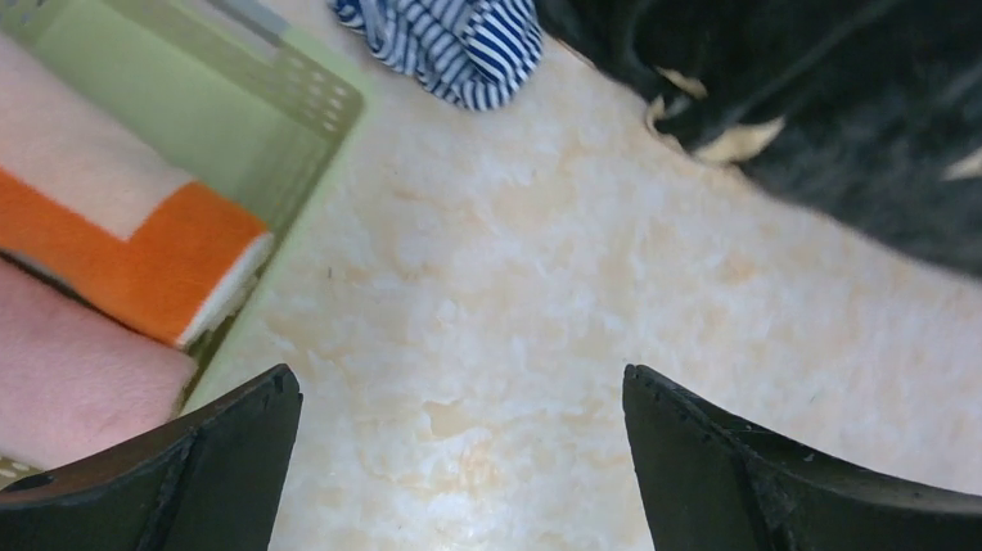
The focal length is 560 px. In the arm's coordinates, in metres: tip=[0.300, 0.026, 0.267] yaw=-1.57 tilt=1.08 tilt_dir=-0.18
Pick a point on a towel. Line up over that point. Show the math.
Towel: pixel (32, 176)
Where the gripper would land: (342, 396)
Error right in the picture ≈ -0.164 m
Error up in the picture ≈ 0.101 m
Picture right, in the arm's axes = (cos(yaw), sin(yaw)) = (cos(-1.57), sin(-1.57)) = (0.001, -1.000)
Picture up, in the arm's axes = (-sin(yaw), cos(yaw)) = (1.000, 0.001)
Move = error right · picture right + error up · picture up = -0.164 · (0.001, -1.000) + 0.101 · (1.000, 0.001) = (0.101, 0.164) m
Goal = tip + move = (0.300, 0.026) + (0.101, 0.164) = (0.401, 0.190) m
Distance to move = √(0.101² + 0.164²) = 0.193 m
Lined up already (within 0.02 m)? 0.193 ≥ 0.02, so no
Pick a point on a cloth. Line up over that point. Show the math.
Cloth: pixel (32, 375)
Where the gripper would land: (342, 396)
Error right in the picture ≈ -0.154 m
Error up in the picture ≈ 0.006 m
Picture right, in the arm's axes = (cos(yaw), sin(yaw)) = (cos(-1.57), sin(-1.57)) = (0.001, -1.000)
Picture up, in the arm's axes = (-sin(yaw), cos(yaw)) = (1.000, 0.001)
Move = error right · picture right + error up · picture up = -0.154 · (0.001, -1.000) + 0.006 · (1.000, 0.001) = (0.006, 0.154) m
Goal = tip + move = (0.300, 0.026) + (0.006, 0.154) = (0.306, 0.180) m
Distance to move = √(0.006² + 0.154²) = 0.154 m
Lined up already (within 0.02 m)? 0.154 ≥ 0.02, so no
